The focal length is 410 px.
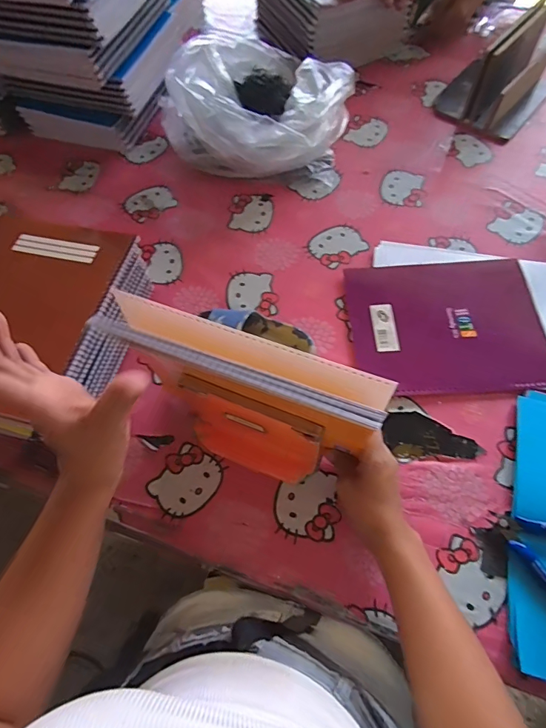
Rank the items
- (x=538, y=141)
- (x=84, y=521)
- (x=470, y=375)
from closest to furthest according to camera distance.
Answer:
1. (x=84, y=521)
2. (x=470, y=375)
3. (x=538, y=141)

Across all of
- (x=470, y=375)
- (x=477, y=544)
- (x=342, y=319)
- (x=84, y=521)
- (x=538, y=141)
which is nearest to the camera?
(x=84, y=521)

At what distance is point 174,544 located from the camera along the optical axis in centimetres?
45.5

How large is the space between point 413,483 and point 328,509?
101mm

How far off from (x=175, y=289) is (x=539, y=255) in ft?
1.733

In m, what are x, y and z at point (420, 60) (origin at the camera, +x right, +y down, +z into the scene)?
(0.284, -0.585, 0.805)

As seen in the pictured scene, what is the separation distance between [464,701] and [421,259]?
50.1 cm

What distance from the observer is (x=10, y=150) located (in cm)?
76.4

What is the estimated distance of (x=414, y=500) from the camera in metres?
0.462

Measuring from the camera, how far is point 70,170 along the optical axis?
28.86 inches

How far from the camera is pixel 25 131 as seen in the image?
771mm

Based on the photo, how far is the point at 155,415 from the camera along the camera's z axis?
522 mm

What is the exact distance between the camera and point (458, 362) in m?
0.525

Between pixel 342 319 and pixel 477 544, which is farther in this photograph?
pixel 342 319

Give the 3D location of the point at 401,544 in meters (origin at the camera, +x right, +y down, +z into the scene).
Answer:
(0.119, 0.167, 0.381)

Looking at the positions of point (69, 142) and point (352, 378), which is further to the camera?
point (69, 142)

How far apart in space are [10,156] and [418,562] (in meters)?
0.909

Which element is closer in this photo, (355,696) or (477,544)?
(355,696)

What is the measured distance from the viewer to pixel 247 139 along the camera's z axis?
0.592 metres

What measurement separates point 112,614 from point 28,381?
311 mm

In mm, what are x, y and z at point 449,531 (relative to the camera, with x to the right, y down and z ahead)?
(190, 181, 445)

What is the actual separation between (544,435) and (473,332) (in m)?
0.149

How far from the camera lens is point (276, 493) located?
0.470 m
